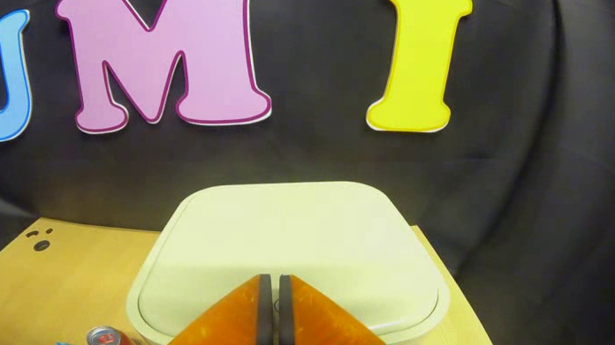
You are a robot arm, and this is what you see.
Where along the depth axis is the surface at (x=217, y=75), counting from the camera, in inches? Use a full sentence.

The camera is separated from the surface at (x=217, y=75) by 14.8 inches.

Does the camera see the surface at (x=456, y=33) from a shorter distance than the surface at (x=59, y=258)?

Yes

How far does the camera sit from the surface at (x=240, y=22), in inches? Use a full sentence.

The depth of the surface at (x=240, y=22) is 13.1 inches.

What's the distance between the surface at (x=180, y=13) and the surface at (x=240, y=22), in inches? Use a full sentence.

distance from the surface at (x=180, y=13) to the surface at (x=240, y=22) is roughly 3.6 inches

Say the depth of the surface at (x=272, y=92). Give it in inches. Use a full sentence.

The estimated depth of the surface at (x=272, y=92) from the camera is 15.9 inches.

Has the surface at (x=466, y=183) got more than 10 inches of space between it and the camera?

Yes

How far does the camera sit from the surface at (x=180, y=13), in inches? Use a full sentence.

Measured from the camera, the surface at (x=180, y=13) is 12.2 inches away.

distance the surface at (x=59, y=258) and the surface at (x=456, y=33)
Give it in inches. Use a full sentence.

Measured in 3D, the distance from the surface at (x=59, y=258) to the surface at (x=456, y=33) is 39.4 inches.

